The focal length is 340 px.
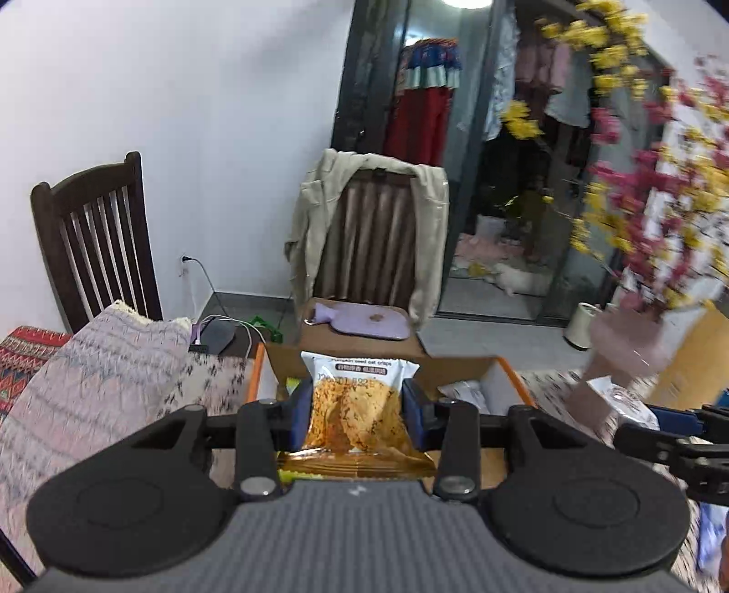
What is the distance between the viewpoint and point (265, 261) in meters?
1.689

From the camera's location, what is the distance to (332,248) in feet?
3.812

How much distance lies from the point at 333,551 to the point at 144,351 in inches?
18.40

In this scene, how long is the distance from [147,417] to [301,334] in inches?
26.70

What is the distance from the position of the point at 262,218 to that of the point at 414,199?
2.688 ft

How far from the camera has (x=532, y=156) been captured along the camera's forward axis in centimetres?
316.9

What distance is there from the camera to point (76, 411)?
0.279 meters

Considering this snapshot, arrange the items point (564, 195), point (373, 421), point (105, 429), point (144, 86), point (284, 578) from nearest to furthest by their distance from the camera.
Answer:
point (284, 578), point (373, 421), point (105, 429), point (144, 86), point (564, 195)

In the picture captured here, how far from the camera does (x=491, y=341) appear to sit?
198.1 cm

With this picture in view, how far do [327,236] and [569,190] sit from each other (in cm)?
292.4

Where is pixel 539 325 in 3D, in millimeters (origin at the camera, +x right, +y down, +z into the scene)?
(1328, 165, 2260)

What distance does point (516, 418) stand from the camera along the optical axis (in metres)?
0.088

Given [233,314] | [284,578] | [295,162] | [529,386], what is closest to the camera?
[284,578]

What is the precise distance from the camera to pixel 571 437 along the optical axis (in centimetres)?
7.4

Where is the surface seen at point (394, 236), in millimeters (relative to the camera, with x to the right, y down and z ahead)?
(122, -226, 1158)

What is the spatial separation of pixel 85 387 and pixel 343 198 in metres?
0.950

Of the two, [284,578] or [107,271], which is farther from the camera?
[107,271]

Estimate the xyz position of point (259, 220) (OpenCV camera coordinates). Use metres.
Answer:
(-0.487, -0.399, 1.583)

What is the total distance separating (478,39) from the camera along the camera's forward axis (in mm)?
1369

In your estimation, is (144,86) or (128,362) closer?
(128,362)

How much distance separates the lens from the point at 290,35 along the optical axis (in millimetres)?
1181

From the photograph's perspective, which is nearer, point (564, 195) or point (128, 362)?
point (128, 362)

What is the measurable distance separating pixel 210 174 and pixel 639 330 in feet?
5.324
